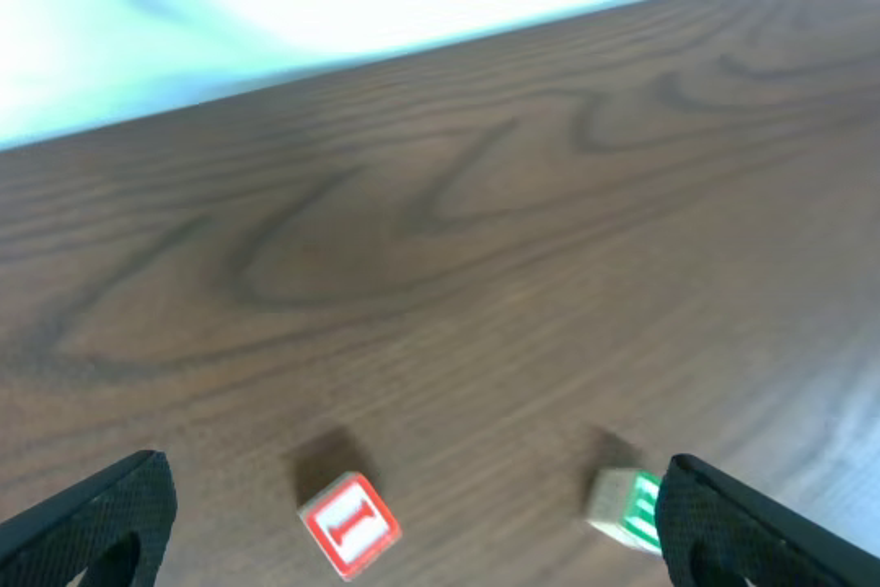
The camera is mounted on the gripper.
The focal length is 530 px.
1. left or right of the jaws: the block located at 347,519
Left, as far as I can tell.
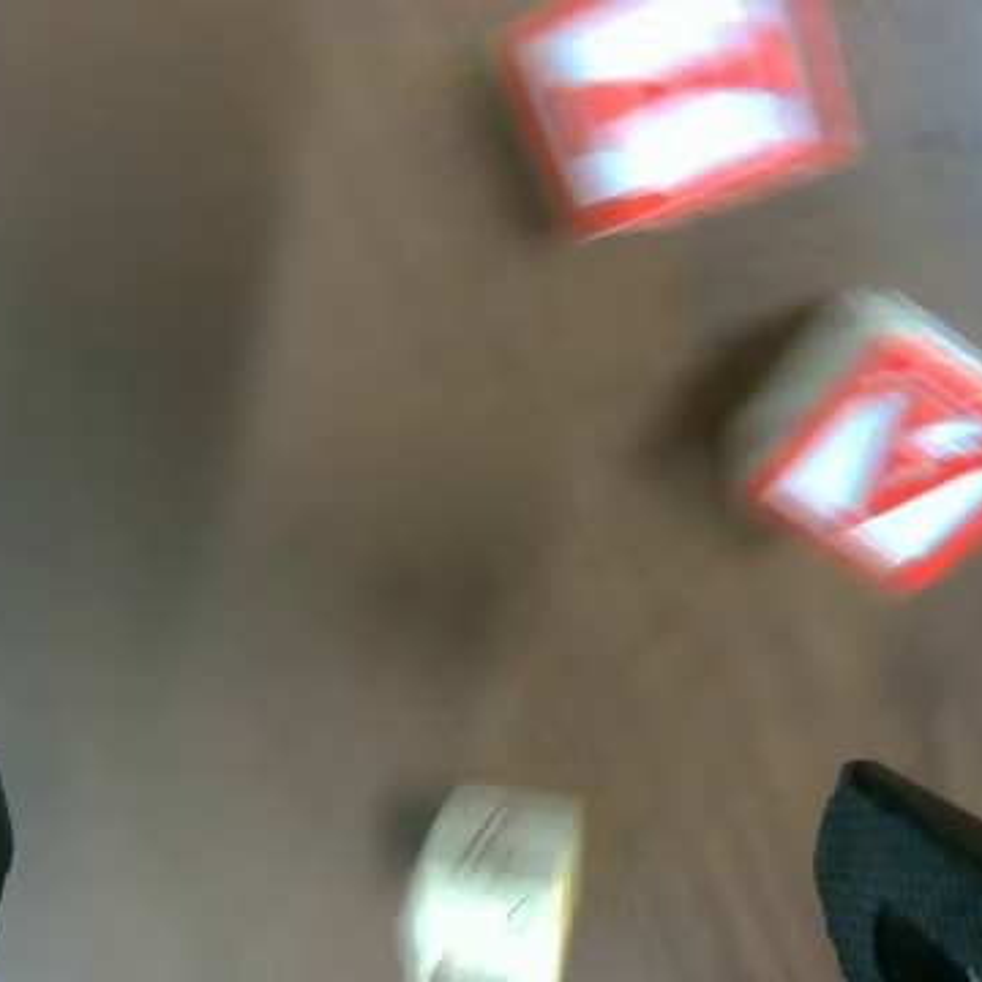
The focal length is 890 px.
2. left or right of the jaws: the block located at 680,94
Right, as far as I can tell.
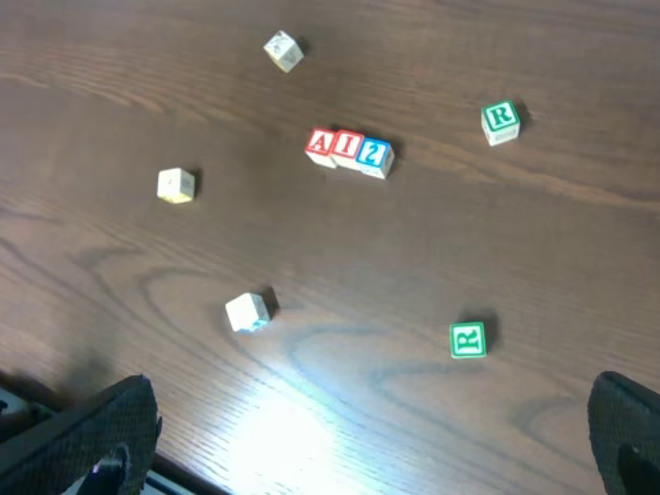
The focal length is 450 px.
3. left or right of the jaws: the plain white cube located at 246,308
Left, as far as I can tell.
